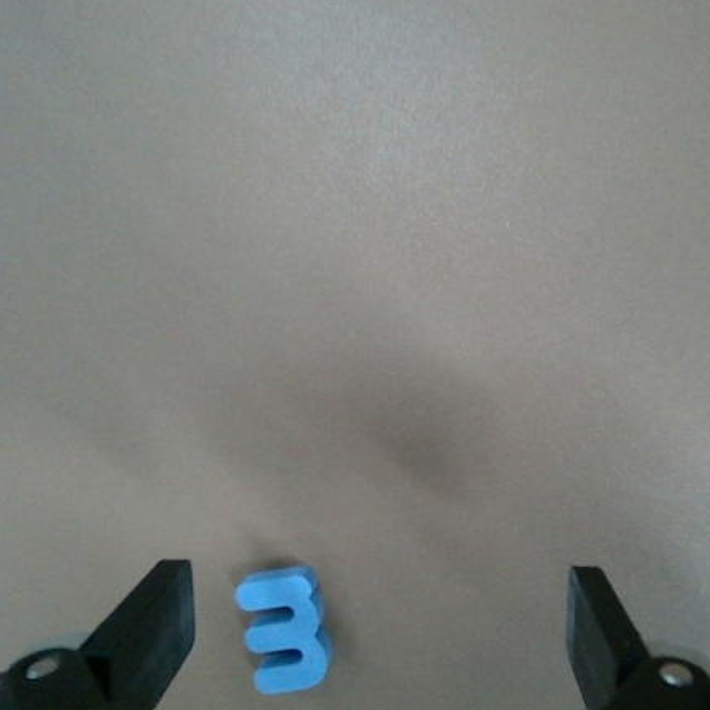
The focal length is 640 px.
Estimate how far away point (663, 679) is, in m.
0.103
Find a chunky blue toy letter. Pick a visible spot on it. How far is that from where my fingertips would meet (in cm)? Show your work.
Where the fingertips would meet: pixel (381, 596), depth ≈ 16.4 cm
Chunky blue toy letter: pixel (287, 631), depth ≈ 19.8 cm
Ahead = object depth - fingertip depth = 19.8 - 16.4 = 3.4 cm
Right of the fingertips ≈ -3.2 cm
Down from the fingertips ≈ 2.4 cm
Straight-line distance = sqrt(ahead^2 + right^2 + down^2) = sqrt(3.4^2 + (-3.2)^2 + 2.4^2) = 5.2 cm
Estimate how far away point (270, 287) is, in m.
0.196
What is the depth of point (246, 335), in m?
0.198
